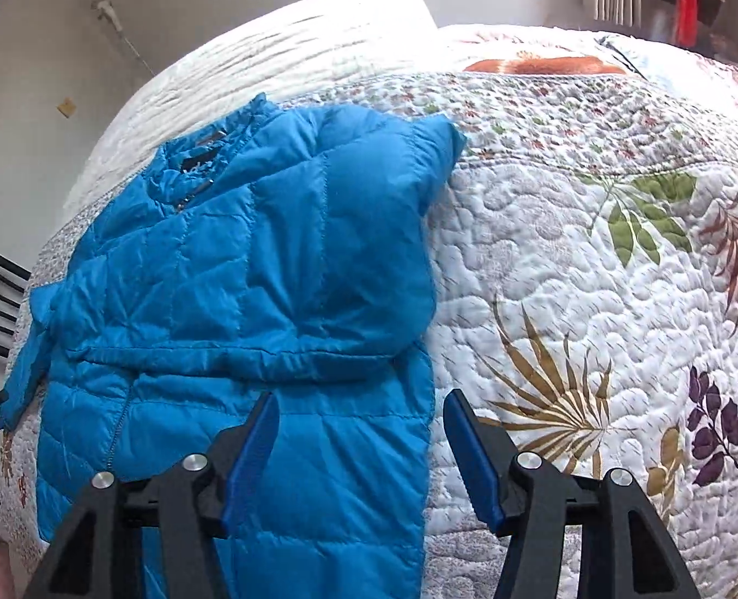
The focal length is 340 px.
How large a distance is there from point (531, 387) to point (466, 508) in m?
0.072

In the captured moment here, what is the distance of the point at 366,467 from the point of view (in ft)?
0.491

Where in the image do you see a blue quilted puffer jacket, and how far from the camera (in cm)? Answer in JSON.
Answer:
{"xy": [252, 287], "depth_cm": 21.6}

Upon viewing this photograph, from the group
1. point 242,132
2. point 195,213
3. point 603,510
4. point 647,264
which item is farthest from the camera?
point 242,132

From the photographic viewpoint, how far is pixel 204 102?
465mm

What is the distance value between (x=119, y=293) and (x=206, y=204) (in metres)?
0.125

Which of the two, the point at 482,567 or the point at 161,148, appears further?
the point at 161,148

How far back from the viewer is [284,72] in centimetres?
40.2

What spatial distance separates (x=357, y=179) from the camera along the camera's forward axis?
195 mm

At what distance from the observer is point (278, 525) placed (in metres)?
0.143

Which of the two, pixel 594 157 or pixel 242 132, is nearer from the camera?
pixel 594 157

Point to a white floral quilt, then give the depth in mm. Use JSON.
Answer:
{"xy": [606, 276], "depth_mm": 178}

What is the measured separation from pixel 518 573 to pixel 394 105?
0.337m

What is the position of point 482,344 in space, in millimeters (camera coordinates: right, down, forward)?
(62, 25, 175)

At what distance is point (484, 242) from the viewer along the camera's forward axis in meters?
0.201

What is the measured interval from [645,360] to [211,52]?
42.15 inches

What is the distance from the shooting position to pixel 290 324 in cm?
19.9

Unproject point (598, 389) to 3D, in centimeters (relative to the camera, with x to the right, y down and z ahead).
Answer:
(12.6, 4.8, 14.7)

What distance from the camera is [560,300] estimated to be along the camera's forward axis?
0.172 metres
